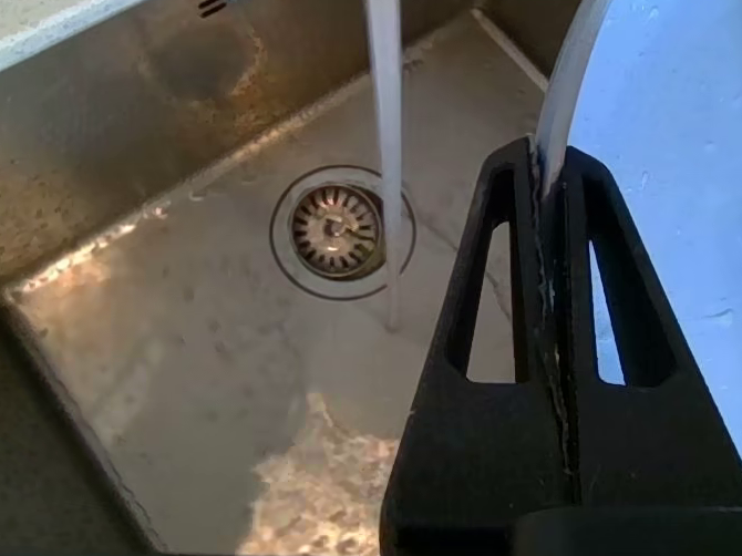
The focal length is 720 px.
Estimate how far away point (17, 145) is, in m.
0.422
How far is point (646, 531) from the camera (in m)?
0.066
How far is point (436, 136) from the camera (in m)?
0.652
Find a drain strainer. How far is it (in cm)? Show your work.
Pixel: (329, 232)
Edges: (327, 167), (327, 298)
Span in the image = 298 - 167 = 131 px
True span: about 11.3 cm
Distance = focal length * true span / span in the image = 720 * 11.3 / 131 = 62.1 cm
